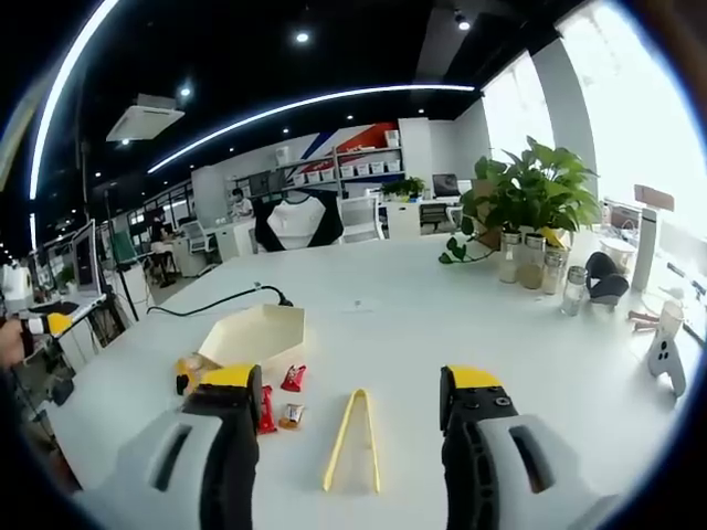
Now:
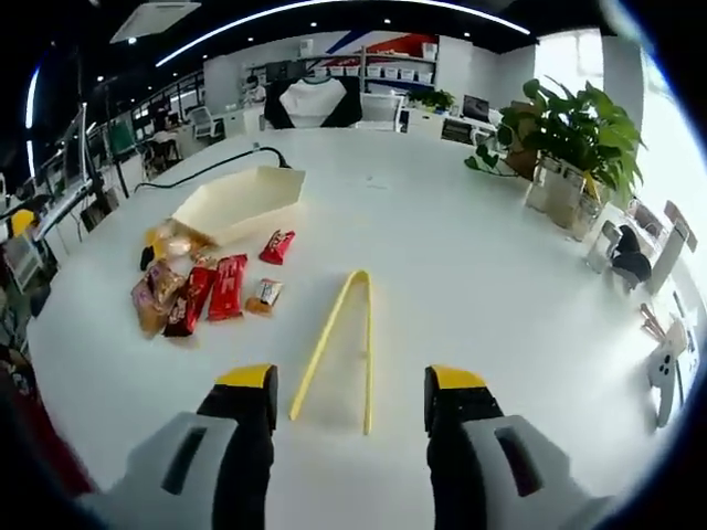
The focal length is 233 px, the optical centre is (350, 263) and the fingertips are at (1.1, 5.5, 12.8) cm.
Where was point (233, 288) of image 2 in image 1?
[266, 412]
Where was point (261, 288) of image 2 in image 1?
[288, 411]
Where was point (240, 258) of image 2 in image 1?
[266, 390]
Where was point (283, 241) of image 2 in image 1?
[297, 374]
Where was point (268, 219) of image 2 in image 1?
[282, 357]
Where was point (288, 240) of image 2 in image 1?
[302, 372]
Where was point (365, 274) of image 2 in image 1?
[362, 391]
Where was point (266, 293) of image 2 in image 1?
[293, 414]
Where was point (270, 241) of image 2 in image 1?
[287, 374]
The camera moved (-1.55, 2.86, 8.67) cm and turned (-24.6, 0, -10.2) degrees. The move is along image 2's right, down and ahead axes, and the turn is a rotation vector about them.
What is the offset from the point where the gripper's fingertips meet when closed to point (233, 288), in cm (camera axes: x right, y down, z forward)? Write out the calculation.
Same point in image 1: (266, 412)
Lens distortion: too large to triangulate
Depth: about 19.4 cm
Right of the camera: about -10.7 cm
Down from the camera: about 2.3 cm
Offset = (right, down, depth) - fingertips = (-10.7, 2.3, 19.4) - (1.1, 5.5, 12.8) = (-11.8, -3.2, 6.6) cm
Between the fingers? no
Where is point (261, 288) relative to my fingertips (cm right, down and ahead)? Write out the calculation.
Same point in image 1: (288, 411)
Lens distortion: too large to triangulate
Depth: about 19.7 cm
Right of the camera: about -8.0 cm
Down from the camera: about 2.3 cm
Offset = (right, down, depth) - fingertips = (-8.0, 2.3, 19.7) - (1.1, 5.5, 12.8) = (-9.1, -3.2, 6.9) cm
Between the fingers? no
